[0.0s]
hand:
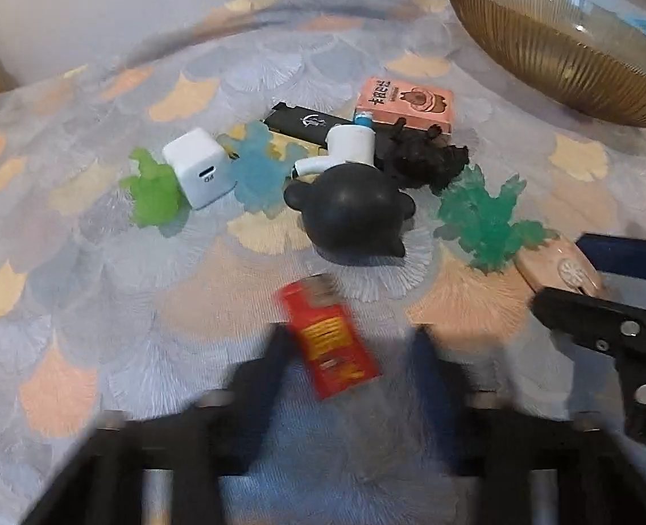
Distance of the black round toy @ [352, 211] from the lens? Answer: 12.5 cm
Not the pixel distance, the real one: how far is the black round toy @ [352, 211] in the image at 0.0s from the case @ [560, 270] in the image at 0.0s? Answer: 9.6 cm
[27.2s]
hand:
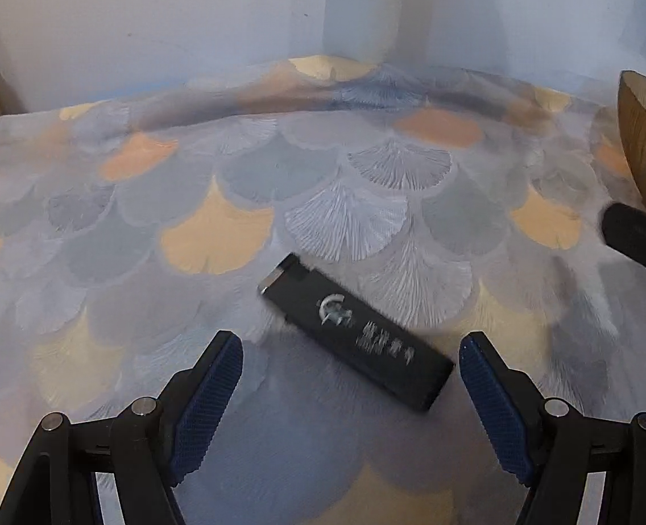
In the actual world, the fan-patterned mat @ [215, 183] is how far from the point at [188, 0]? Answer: 17.8 cm
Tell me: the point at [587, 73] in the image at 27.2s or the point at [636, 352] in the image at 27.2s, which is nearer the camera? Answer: the point at [636, 352] in the image at 27.2s
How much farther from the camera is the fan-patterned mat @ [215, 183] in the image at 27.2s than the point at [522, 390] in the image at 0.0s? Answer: 6.0 cm
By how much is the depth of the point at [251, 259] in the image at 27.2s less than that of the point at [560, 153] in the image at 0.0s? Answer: 2.9 cm
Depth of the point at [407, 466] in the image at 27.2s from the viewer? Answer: 11.1 cm
